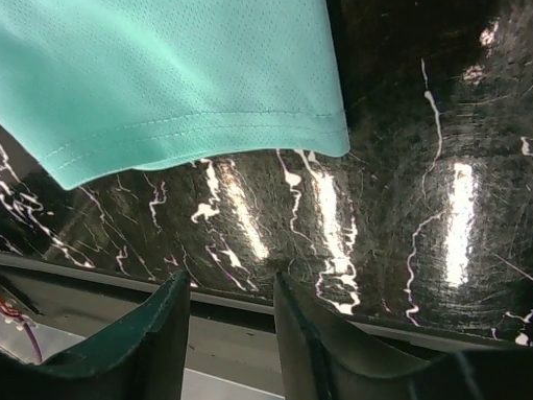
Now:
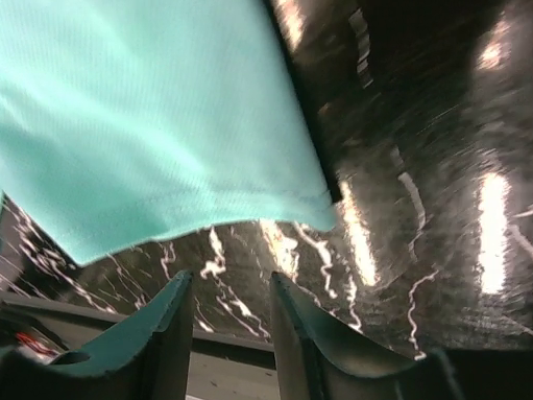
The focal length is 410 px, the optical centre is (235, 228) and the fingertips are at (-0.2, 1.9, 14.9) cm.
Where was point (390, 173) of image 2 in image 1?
[415, 90]
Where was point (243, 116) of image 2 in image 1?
[262, 17]
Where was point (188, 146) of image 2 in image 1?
[195, 57]
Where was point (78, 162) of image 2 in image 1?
[70, 73]
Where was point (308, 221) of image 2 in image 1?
[318, 147]
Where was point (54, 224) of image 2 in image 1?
[40, 141]
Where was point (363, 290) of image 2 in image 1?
[364, 234]
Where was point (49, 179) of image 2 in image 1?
[36, 90]
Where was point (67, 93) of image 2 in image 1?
out of view
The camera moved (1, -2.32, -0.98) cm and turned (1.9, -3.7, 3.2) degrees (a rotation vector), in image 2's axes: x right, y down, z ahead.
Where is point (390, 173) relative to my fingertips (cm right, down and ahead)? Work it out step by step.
In image 1: (415, 90)
Lens distortion: small
Corrected for the turn = (415, 90) rotated by (-1.9, 3.7, -3.2) degrees = (437, 90)
Disparity in y = 90 - 173 = -83 px
Pixels from centre = 90 - 228 = -138 px
Depth = (focal length · move down - pixels from centre · move ahead) / disparity = (410 · (-2.32) - (-138) · (-0.98)) / (-83) = (-951.2 - 135.24) / (-83) = -1086.44 / (-83) = 13.1 cm
Right of the camera = (x - centre x) · depth / focal length = (390 - 235) · 13.1 / 410 = 5.0 cm
Down from the camera = (y - centre y) · depth / focal length = (173 - 228) · 13.1 / 410 = -1.8 cm
From the fingertips = (right, down, depth) - fingertips = (5.0, -1.8, 13.1) - (-0.2, 1.9, 14.9) = (5.2, -3.7, -1.8) cm
Between the fingers? no
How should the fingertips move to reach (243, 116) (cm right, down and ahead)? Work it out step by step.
In image 1: (262, 17)
Lens distortion: small
Corrected for the turn = (262, 17) rotated by (-1.9, 3.7, -3.2) degrees = (277, 31)
Disparity in y = 31 - 116 = -85 px
Pixels from centre = 31 - 228 = -197 px
Depth = (focal length · move down - pixels from centre · move ahead) / disparity = (410 · (-2.32) - (-197) · (-0.98)) / (-85) = (-951.2 - 193.06) / (-85) = -1144.26 / (-85) = 13.5 cm
Right of the camera = (x - centre x) · depth / focal length = (243 - 235) · 13.5 / 410 = 0.3 cm
Down from the camera = (y - centre y) · depth / focal length = (116 - 228) · 13.5 / 410 = -3.7 cm
From the fingertips = (right, down, depth) - fingertips = (0.3, -3.7, 13.5) - (-0.2, 1.9, 14.9) = (0.5, -5.6, -1.4) cm
Between the fingers? no
